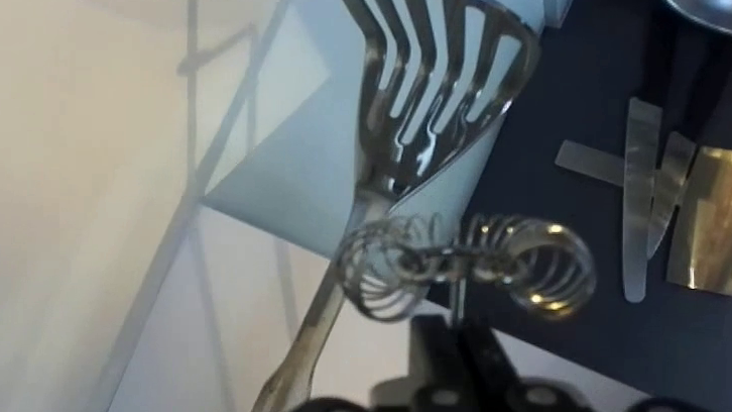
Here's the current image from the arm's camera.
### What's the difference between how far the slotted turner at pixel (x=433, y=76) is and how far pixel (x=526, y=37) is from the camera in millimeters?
54

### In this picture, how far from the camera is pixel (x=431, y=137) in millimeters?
321

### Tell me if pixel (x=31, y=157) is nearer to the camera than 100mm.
no

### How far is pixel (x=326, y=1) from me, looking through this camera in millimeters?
447

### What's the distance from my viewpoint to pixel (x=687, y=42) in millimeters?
974

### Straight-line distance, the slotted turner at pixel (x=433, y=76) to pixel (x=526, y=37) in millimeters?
61

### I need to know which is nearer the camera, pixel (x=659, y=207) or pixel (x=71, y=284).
pixel (x=71, y=284)

